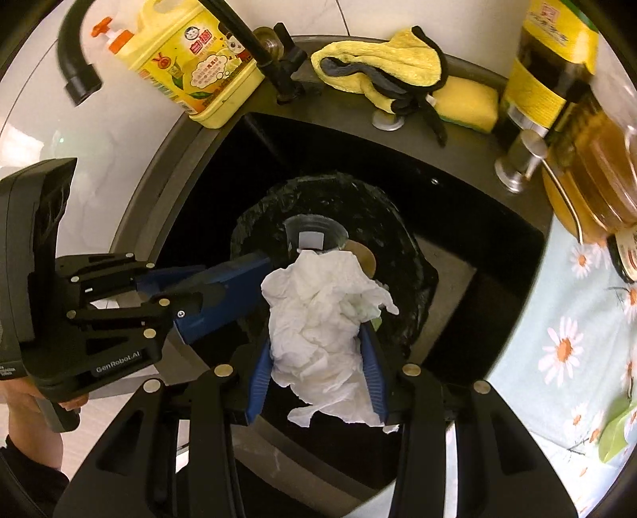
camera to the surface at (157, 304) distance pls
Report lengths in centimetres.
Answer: Maybe 12.1 centimetres.
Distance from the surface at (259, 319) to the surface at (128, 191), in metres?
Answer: Somewhere around 0.286 metres.
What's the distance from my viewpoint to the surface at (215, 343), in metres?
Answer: The surface at (215, 343) sits about 0.292 metres away.
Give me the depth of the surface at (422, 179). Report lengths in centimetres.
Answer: It's roughly 23.0 centimetres from the lens.
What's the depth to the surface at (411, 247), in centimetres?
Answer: I'd estimate 24.5 centimetres.
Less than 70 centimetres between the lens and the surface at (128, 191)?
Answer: Yes
